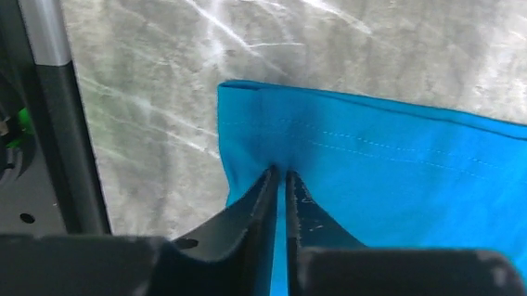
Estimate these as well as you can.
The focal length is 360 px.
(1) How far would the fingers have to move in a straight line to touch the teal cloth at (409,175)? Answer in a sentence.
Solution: Distance from the claw tips to the teal cloth at (409,175) is estimated at 54 millimeters.
